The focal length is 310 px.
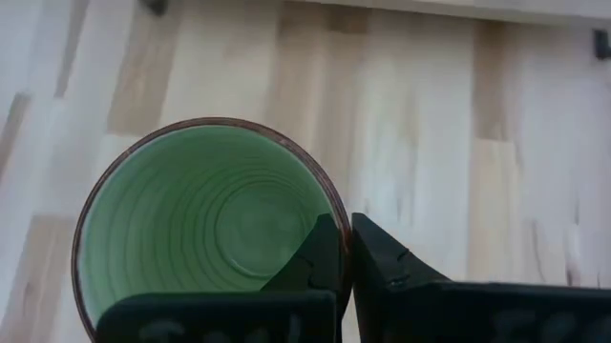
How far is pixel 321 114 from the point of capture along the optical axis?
0.263 m

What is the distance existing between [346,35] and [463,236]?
19.7 centimetres

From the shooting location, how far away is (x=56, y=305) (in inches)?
9.41

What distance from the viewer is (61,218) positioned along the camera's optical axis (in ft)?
0.822

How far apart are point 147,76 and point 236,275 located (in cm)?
20.7

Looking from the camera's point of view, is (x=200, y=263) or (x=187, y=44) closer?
(x=200, y=263)

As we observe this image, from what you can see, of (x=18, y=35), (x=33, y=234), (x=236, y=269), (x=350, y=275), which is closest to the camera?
(x=350, y=275)

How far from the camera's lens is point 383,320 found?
0.065 m

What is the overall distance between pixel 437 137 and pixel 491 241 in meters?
0.093

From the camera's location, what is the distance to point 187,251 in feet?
0.485

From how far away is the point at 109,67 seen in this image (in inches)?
10.75

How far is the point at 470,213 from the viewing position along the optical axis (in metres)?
0.248

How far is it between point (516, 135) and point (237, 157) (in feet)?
0.791

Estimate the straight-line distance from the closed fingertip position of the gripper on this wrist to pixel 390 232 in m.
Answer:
0.151

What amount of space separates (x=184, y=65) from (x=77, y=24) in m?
0.110

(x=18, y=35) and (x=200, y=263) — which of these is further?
(x=18, y=35)

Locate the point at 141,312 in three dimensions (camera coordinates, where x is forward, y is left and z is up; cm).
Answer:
(3.5, 1.9, -1.6)

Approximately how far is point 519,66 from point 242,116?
24.4 cm

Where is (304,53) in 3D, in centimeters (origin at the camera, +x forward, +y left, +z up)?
(27.3, 0.2, 10.6)

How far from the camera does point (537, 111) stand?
26.1 cm

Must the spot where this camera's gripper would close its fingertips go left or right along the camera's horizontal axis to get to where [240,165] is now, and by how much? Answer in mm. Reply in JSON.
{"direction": "left", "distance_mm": 41}

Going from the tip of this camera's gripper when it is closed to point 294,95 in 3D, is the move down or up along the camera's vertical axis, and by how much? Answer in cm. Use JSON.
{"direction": "up", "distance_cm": 8.5}

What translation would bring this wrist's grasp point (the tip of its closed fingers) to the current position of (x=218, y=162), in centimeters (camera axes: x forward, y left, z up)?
(2.8, 5.0, 2.3)

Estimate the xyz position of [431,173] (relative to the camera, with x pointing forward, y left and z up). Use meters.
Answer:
(0.254, -0.103, 0.000)

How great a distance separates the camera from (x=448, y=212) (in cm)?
24.9

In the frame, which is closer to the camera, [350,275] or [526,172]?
[350,275]

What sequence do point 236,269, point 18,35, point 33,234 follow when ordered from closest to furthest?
point 236,269 < point 33,234 < point 18,35
